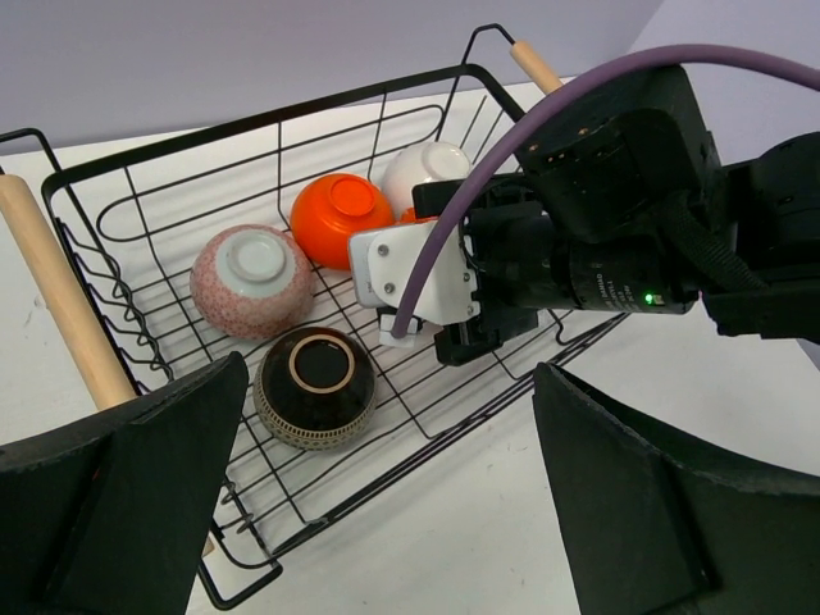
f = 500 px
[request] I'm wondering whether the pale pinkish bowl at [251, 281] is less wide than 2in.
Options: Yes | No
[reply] No
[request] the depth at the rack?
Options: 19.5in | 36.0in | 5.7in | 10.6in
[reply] 19.5in
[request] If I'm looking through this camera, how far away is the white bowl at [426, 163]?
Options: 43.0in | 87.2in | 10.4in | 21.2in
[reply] 21.2in
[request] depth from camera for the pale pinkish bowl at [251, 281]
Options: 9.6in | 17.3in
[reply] 17.3in
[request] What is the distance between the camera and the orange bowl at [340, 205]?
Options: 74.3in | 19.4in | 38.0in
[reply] 19.4in
